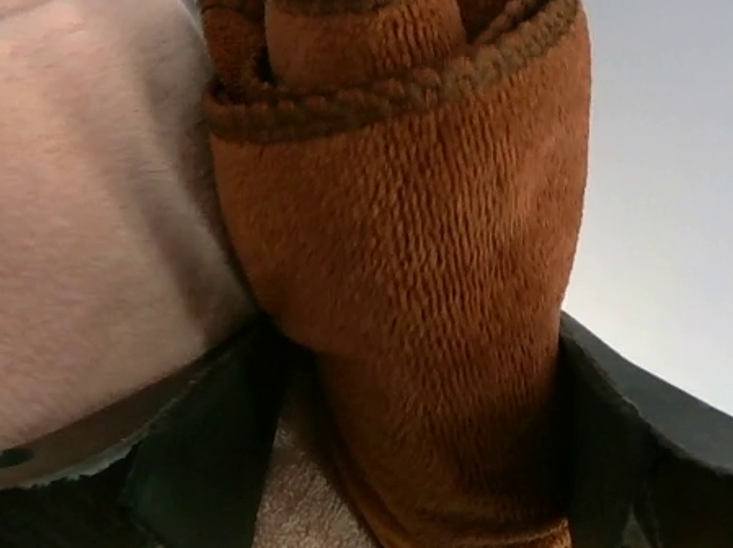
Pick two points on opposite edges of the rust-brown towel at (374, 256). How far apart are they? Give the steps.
Actual size ≈ 5.6 cm
Edges: (240, 256), (572, 256)
Size in the image = 572 − 240 = 332 px
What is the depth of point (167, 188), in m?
0.106
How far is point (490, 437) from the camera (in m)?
0.113
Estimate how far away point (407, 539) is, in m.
0.123
